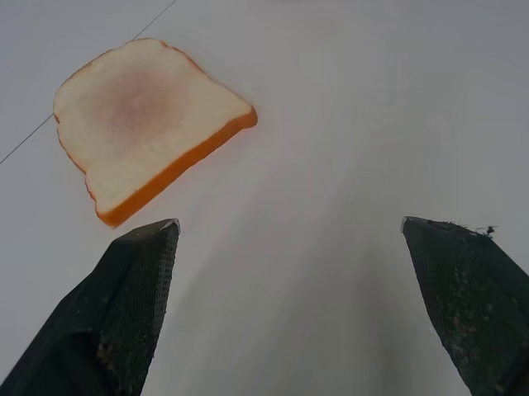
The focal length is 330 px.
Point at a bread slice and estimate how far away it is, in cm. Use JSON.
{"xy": [140, 115], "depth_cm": 21.9}
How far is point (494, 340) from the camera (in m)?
0.062
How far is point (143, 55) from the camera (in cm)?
24.3
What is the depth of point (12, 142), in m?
0.243
